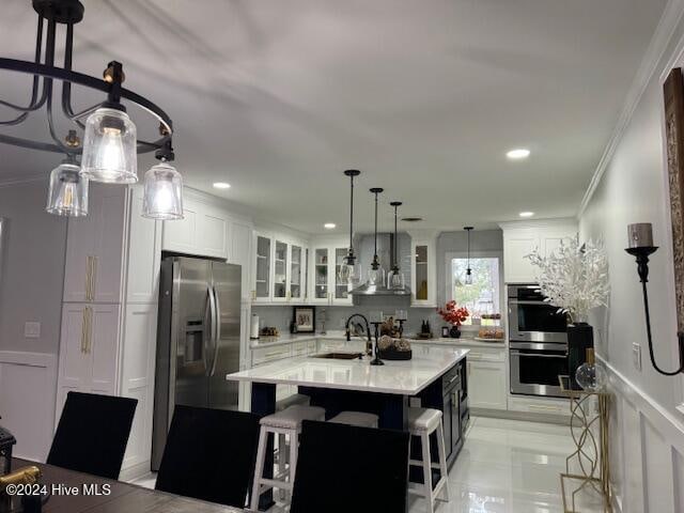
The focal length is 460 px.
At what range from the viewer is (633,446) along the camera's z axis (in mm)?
2508

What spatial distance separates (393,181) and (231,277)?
182 cm

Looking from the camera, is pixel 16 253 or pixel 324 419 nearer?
pixel 324 419

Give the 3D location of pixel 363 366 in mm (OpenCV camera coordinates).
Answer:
(177, 886, 3721)

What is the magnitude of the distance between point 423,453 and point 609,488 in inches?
57.4

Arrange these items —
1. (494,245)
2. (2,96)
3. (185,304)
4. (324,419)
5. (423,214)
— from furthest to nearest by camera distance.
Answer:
(494,245) → (423,214) → (185,304) → (324,419) → (2,96)

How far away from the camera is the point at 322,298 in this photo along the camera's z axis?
7.11 meters

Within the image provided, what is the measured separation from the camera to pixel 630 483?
103 inches

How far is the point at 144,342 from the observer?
3738 mm

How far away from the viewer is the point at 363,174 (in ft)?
12.0

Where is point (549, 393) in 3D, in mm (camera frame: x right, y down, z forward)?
(2454, 1621, 5430)

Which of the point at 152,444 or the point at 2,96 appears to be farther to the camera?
the point at 152,444

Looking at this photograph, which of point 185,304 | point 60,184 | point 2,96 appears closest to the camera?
point 60,184

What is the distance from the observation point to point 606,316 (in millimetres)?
3330

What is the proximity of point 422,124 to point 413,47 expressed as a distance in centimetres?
81

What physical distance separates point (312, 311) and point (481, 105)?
5.26 meters

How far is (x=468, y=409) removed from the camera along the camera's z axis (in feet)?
16.9

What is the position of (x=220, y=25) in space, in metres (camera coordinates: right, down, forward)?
(-0.45, -0.87, 1.72)

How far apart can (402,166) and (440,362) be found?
167cm

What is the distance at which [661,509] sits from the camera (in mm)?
1950

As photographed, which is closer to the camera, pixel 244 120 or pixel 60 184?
pixel 60 184

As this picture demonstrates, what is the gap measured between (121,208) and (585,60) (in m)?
3.31

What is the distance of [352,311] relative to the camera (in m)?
7.22
